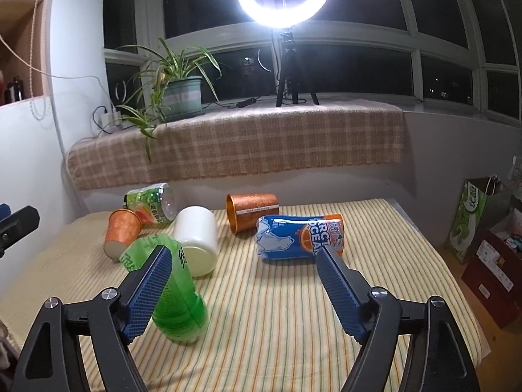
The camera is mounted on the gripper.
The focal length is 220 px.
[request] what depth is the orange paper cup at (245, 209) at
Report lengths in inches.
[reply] 14.7 inches
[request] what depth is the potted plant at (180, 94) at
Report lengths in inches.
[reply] 21.9 inches
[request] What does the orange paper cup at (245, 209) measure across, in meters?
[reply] 0.060 meters
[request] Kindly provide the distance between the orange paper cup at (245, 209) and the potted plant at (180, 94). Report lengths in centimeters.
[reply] 38.5 centimeters
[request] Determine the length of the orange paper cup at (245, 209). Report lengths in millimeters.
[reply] 100 millimeters
